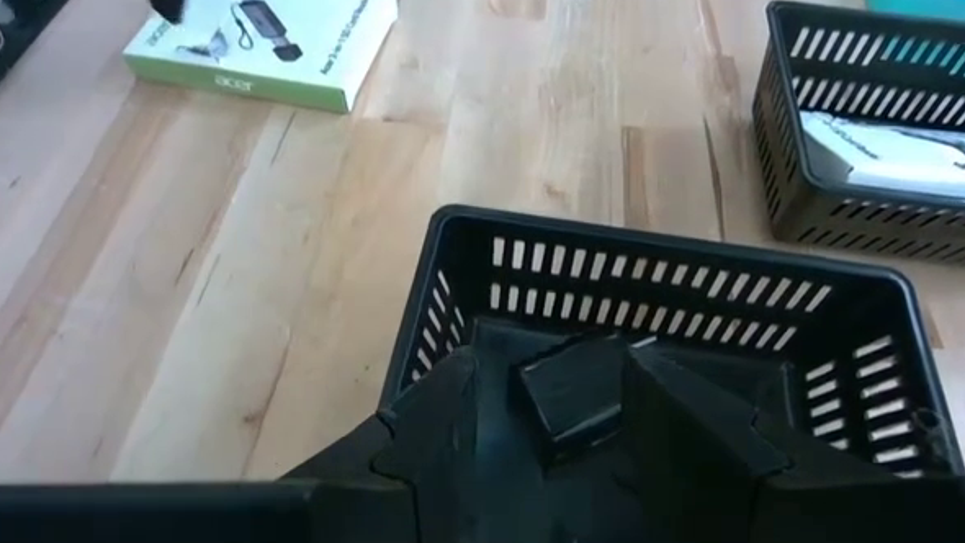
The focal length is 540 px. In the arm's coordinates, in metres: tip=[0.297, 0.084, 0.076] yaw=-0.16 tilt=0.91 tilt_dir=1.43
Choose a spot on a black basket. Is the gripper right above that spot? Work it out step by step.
Black basket: at (934, 74)
Where the gripper would land: (546, 465)
Offset right in the picture ~ 0.195 m
Offset up in the picture ~ 0.183 m
Picture right, in the arm's axes = (cos(yaw), sin(yaw)) = (cos(-0.16), sin(-0.16)) = (0.987, -0.159)
Picture up, in the arm's axes = (-sin(yaw), cos(yaw)) = (0.159, 0.987)
Move = offset right * picture right + offset up * picture up = 0.195 * (0.987, -0.159) + 0.183 * (0.159, 0.987) = (0.222, 0.150) m
Target = tip + move = (0.297, 0.084) + (0.222, 0.150) = (0.519, 0.234) m
Length of the move = sqrt(0.222**2 + 0.150**2) = 0.268 m
Lined up (within 0.02 m)? 0.268 >= 0.02, so no
